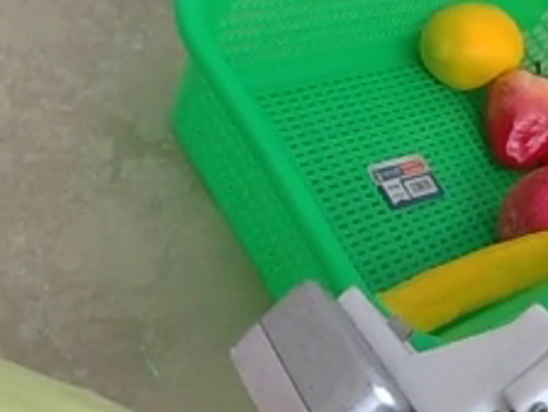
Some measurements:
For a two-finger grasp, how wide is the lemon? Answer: 72 millimeters
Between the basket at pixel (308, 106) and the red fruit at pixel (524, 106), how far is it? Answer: 162 millimeters
